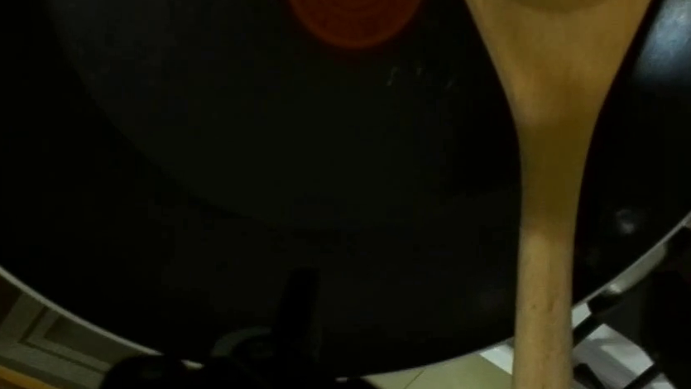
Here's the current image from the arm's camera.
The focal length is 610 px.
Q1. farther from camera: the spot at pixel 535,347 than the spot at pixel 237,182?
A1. no

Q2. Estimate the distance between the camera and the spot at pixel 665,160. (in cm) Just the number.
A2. 21.1

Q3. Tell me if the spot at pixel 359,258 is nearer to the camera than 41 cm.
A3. yes

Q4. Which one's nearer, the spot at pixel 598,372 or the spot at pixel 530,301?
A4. spot at pixel 530,301

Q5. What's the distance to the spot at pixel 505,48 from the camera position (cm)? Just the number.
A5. 17.7

